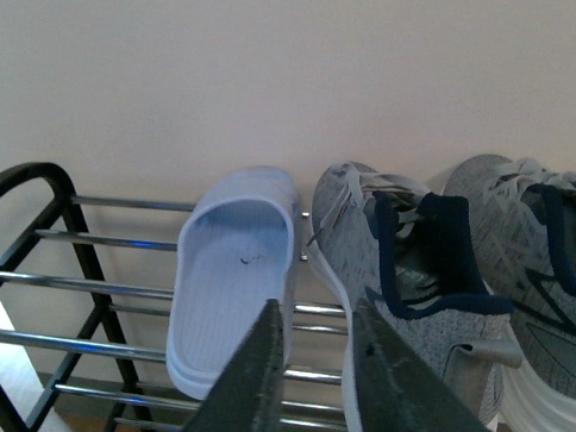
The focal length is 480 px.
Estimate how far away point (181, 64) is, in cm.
43.9
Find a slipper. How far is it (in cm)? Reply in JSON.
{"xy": [239, 236], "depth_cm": 41.4}
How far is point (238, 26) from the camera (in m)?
0.414
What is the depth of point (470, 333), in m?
0.197
